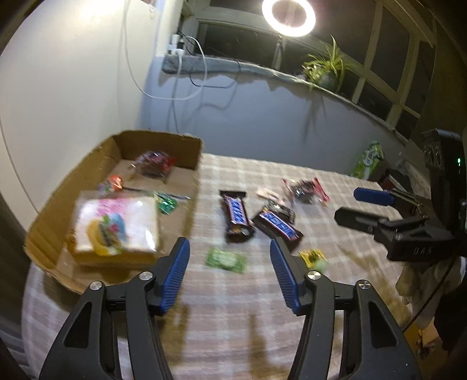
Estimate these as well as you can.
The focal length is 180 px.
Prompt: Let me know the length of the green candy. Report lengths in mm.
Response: 48

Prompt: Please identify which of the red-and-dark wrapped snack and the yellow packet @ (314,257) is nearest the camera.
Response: yellow packet

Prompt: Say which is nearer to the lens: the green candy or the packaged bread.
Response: packaged bread

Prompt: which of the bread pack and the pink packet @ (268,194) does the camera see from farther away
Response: pink packet

